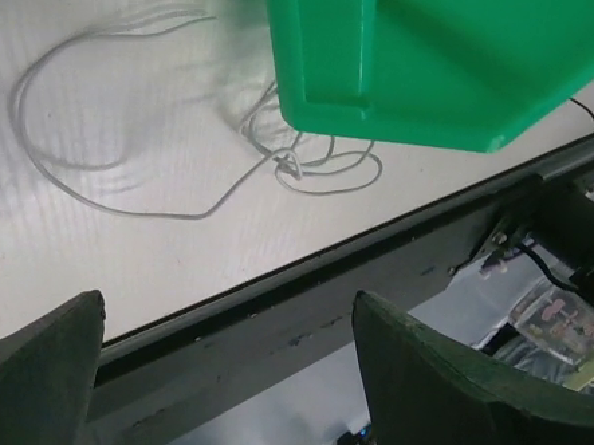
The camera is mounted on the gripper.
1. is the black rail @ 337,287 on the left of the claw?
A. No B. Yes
A. No
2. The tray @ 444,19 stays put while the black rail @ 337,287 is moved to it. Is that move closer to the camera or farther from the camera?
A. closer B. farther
A. closer
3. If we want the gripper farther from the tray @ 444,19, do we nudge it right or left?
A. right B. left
B. left
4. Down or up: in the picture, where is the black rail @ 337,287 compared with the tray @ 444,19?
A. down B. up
A. down
